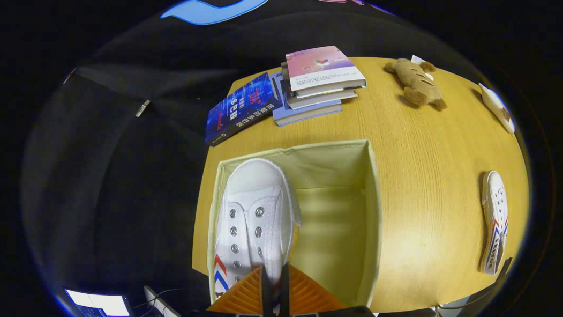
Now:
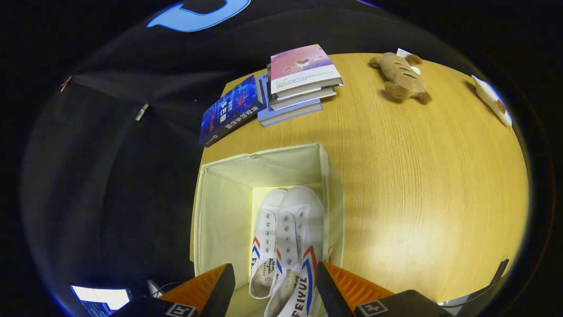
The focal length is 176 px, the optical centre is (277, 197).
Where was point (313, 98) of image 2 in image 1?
[333, 98]
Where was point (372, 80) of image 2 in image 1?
[388, 84]
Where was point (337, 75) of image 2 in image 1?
[361, 77]
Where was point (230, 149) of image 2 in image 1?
[240, 148]
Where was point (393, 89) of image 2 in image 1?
[413, 94]
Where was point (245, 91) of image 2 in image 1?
[258, 88]
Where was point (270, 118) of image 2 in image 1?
[286, 117]
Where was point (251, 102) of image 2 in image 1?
[267, 99]
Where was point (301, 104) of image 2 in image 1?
[321, 104]
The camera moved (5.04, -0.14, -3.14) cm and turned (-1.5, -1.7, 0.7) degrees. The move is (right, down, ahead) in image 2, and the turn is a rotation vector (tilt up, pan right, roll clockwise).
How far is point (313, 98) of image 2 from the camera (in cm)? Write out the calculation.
In image 1: (333, 98)
Lens distortion: too large to triangulate
Depth by eye ≈ 33.9 cm
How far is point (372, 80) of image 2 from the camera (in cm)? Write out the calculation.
In image 1: (388, 84)
Lens distortion: too large to triangulate
Depth by eye ≈ 31.2 cm
